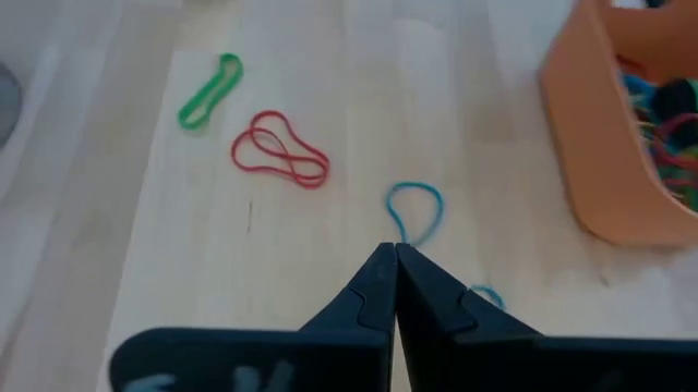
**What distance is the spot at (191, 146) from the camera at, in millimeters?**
It's roughly 254 millimeters from the lens.

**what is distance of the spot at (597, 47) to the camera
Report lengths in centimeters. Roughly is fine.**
23 centimeters from the camera.

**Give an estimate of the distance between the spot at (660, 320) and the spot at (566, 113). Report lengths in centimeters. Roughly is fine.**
~16 centimeters

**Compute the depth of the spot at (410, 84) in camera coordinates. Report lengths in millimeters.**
The spot at (410, 84) sits about 300 millimeters away.

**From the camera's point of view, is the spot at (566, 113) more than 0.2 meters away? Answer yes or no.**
Yes.

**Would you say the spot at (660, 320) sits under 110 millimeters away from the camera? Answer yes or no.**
No.

